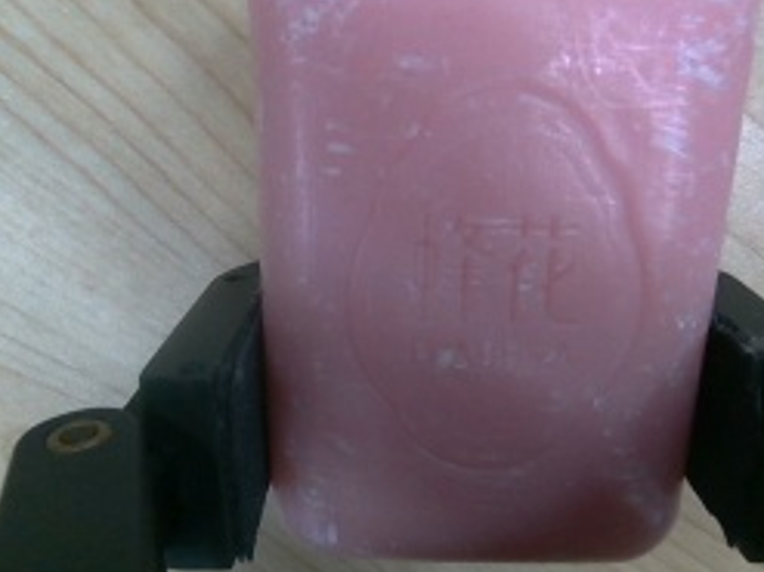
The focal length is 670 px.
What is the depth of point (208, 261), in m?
0.099
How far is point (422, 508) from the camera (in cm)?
7.7
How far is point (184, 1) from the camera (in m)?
0.090
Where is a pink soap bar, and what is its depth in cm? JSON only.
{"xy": [505, 57], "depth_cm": 6.3}
